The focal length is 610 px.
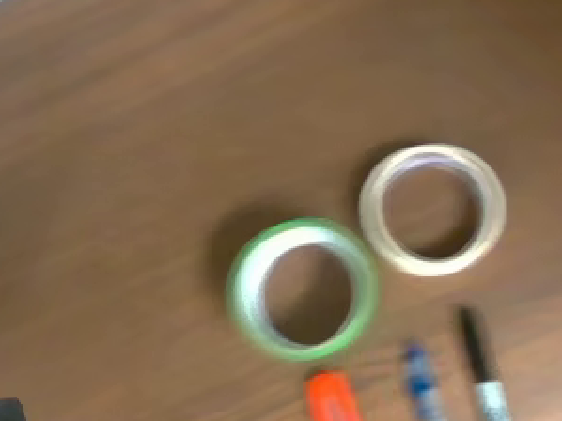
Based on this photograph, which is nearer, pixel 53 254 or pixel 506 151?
pixel 506 151

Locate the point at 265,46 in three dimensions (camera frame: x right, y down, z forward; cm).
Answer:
(-1.1, -13.4, 49.9)

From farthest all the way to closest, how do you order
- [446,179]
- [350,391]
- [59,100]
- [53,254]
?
1. [59,100]
2. [53,254]
3. [446,179]
4. [350,391]

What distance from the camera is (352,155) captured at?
18.28 inches

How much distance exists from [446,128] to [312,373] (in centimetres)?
20.7

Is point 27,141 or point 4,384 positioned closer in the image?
point 4,384

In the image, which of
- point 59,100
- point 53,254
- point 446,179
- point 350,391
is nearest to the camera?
point 350,391

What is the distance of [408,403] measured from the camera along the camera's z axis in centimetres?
41.4

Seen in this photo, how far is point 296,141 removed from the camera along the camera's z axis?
0.474 meters

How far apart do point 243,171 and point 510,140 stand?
8.05 inches

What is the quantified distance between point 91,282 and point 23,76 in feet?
0.625

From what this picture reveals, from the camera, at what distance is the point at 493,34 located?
47.0 centimetres

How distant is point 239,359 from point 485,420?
0.175 m

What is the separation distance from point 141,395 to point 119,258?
0.103 meters

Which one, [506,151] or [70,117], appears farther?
[70,117]

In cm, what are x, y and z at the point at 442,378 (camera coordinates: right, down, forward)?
(11.2, 11.6, 41.4)

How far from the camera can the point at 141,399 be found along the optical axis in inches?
17.49

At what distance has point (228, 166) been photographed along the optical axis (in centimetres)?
47.8

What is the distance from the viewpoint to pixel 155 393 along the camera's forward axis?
0.444 meters

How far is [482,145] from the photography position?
450 millimetres

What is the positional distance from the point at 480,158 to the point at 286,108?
154 millimetres

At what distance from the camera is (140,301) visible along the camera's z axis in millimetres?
462

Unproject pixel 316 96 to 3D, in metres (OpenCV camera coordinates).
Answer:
(0.029, -0.090, 0.481)
